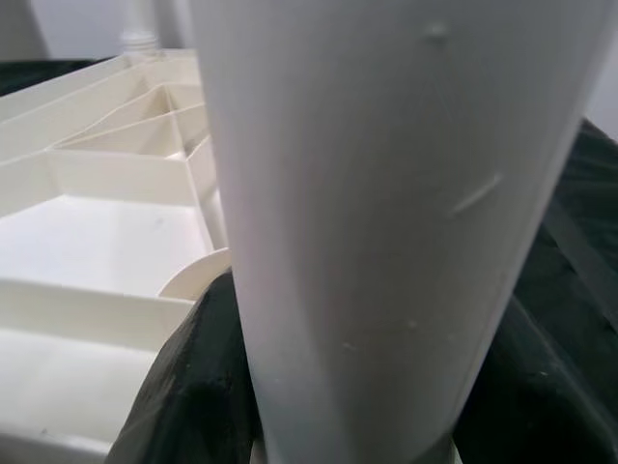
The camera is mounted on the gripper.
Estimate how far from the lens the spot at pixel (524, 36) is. 1.5 inches.
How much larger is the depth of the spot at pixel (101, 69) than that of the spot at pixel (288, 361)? 14.8 inches.
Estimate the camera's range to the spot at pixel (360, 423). 2.2 inches.
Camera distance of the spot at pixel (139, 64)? 18.3 inches.
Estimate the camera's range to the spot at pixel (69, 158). 10.2 inches.
